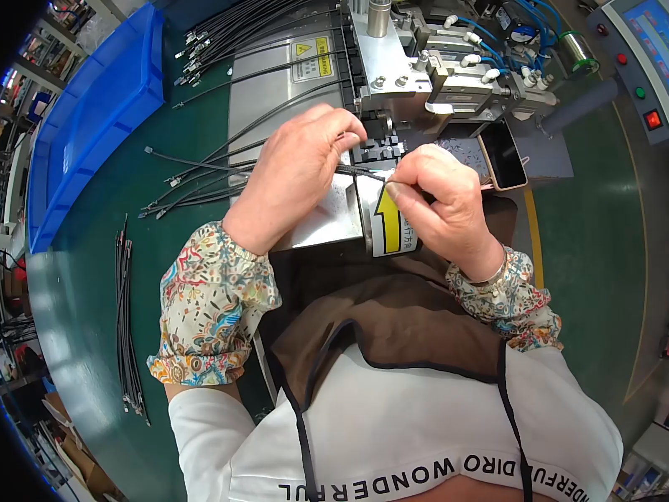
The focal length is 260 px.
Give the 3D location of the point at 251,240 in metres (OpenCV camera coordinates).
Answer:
(-0.063, -0.008, 0.189)

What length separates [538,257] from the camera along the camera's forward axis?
1043 millimetres

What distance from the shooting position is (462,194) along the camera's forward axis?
6.81 inches

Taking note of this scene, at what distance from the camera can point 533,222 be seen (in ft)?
3.368

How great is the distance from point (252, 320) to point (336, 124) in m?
0.231

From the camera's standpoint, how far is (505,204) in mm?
518

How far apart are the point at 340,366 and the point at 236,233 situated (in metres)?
0.139

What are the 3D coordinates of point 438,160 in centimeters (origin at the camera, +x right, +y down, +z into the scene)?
(8.1, -7.2, 18.3)

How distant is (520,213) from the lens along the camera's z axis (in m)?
1.047

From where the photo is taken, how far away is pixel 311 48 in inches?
10.60

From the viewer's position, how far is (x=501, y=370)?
0.540 feet

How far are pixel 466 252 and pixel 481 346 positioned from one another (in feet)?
0.294

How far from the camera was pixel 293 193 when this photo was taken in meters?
0.180

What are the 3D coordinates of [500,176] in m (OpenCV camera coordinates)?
(0.473, -0.216, 0.605)

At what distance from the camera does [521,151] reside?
370mm
